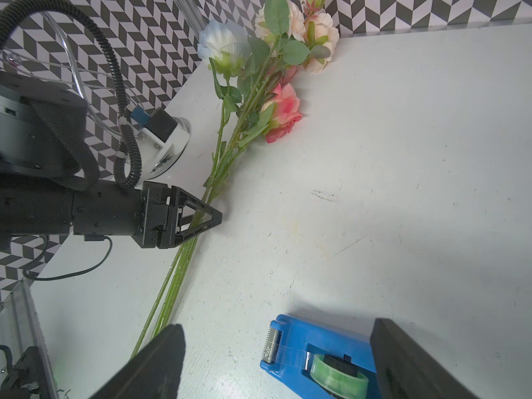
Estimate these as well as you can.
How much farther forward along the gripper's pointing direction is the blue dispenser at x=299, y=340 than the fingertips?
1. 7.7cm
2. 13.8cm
1. 7.7cm
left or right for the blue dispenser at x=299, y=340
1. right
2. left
1. right
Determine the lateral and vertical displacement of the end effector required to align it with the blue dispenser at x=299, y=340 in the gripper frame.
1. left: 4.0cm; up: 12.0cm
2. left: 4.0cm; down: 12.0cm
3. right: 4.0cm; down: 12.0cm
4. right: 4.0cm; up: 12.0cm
3. right: 4.0cm; down: 12.0cm
